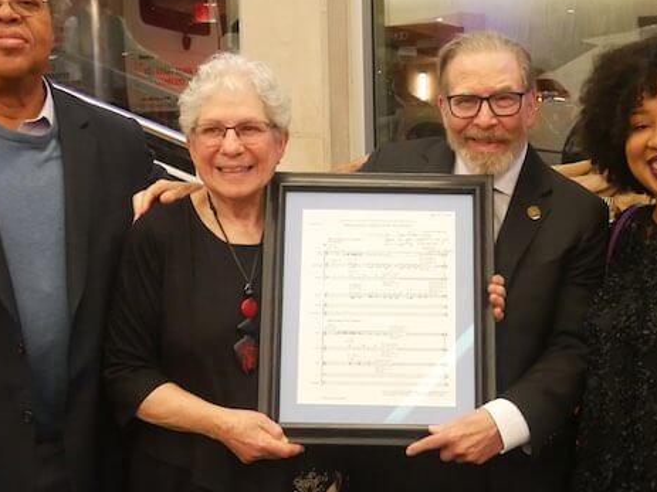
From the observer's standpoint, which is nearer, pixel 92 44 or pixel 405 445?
pixel 405 445

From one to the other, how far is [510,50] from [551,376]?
0.80 meters

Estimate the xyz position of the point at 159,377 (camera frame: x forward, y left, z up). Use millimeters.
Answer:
(2358, 390, -305)

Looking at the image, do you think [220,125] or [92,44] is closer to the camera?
[220,125]

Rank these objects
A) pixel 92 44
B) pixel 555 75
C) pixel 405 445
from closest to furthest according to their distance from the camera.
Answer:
pixel 405 445 → pixel 555 75 → pixel 92 44

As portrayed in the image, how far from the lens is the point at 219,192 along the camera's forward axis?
2.35m

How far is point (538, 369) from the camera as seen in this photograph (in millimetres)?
2342

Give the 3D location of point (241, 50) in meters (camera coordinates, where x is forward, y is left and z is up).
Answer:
(5.18, 0.44, 1.00)

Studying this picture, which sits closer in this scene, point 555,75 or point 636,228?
point 636,228

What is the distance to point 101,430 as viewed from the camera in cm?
250

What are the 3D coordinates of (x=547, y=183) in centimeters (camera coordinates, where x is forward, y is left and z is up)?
(251, -54, 15)

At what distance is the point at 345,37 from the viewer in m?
5.25

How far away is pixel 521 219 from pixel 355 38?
3.00 m

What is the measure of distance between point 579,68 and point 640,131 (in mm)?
2879

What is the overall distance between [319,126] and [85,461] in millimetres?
2872

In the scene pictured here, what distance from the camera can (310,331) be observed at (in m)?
2.31

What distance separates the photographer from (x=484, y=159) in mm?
2494

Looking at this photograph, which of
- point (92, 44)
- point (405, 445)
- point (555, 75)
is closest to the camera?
point (405, 445)

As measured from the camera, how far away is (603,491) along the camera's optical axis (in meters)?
2.26

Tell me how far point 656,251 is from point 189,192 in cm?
111

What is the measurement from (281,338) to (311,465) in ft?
1.18

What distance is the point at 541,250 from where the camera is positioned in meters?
2.41

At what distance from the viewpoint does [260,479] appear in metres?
2.35
